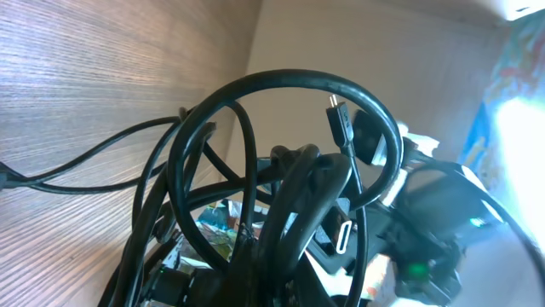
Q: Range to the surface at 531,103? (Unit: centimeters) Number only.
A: 218.8
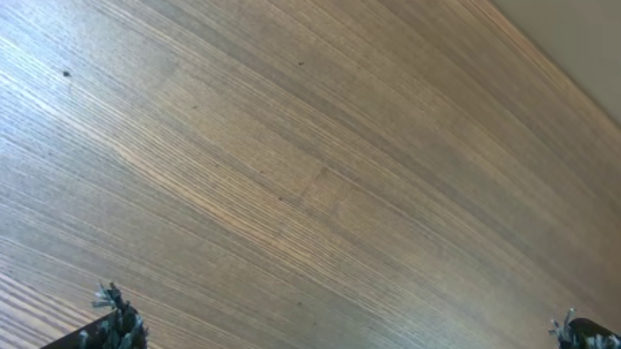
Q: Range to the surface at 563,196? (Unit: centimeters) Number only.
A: 52.9
